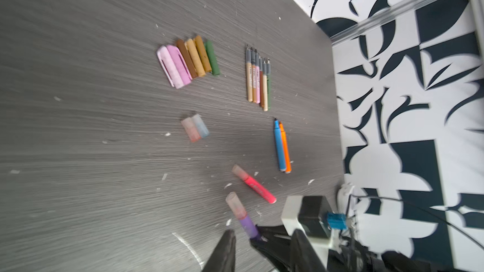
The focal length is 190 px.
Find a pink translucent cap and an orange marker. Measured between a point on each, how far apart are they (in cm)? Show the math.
Pink translucent cap: pixel (232, 199), depth ≈ 25.1 cm
Orange marker: pixel (284, 137), depth ≈ 46.6 cm
Offset across the image ≈ 12.2 cm
Depth offset = 46.6 - 25.1 = 21.5 cm
Distance = √(offset across the image² + depth offset²) = √(12.2² + 21.5²) = 24.7 cm
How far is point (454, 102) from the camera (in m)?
0.61
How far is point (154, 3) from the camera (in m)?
0.29
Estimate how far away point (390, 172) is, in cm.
72.3
